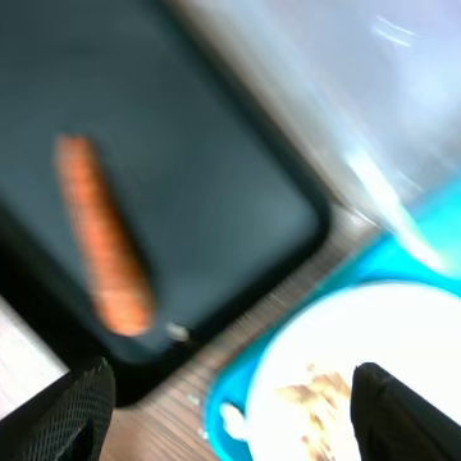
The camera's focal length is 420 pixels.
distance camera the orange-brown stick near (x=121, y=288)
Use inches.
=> Its depth is about 10.5 inches.
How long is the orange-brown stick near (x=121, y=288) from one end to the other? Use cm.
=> It's about 13.2 centimeters long.
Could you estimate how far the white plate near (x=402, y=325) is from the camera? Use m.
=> Roughly 0.282 meters from the viewpoint.
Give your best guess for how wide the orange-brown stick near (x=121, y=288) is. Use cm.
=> Around 3.1 centimeters, I'd say.
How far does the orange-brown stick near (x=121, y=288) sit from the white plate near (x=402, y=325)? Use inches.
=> Straight line: 7.5 inches.
